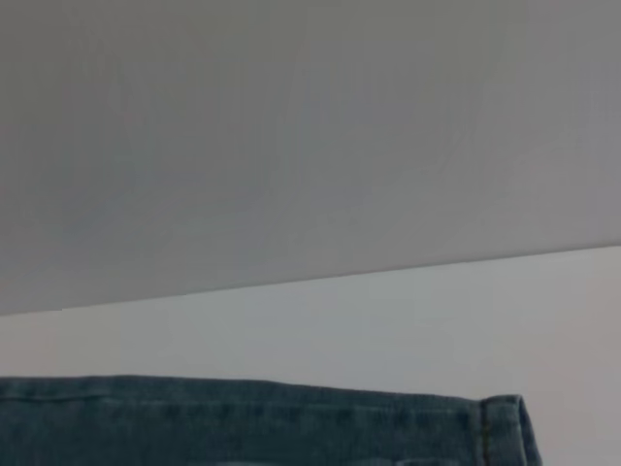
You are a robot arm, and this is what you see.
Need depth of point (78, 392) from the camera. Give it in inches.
12.5
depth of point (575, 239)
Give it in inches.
15.4
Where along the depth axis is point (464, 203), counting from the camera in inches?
15.0
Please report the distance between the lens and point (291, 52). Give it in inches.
13.1
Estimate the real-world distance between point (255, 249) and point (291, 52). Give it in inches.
5.5
